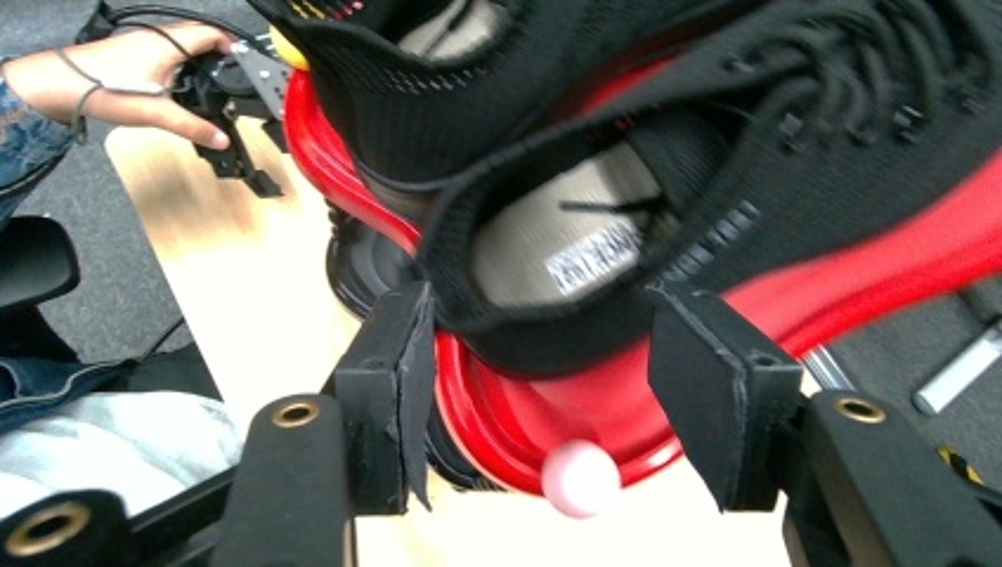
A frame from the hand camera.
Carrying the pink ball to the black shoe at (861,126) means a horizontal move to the right in the frame.
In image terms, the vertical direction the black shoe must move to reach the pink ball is down.
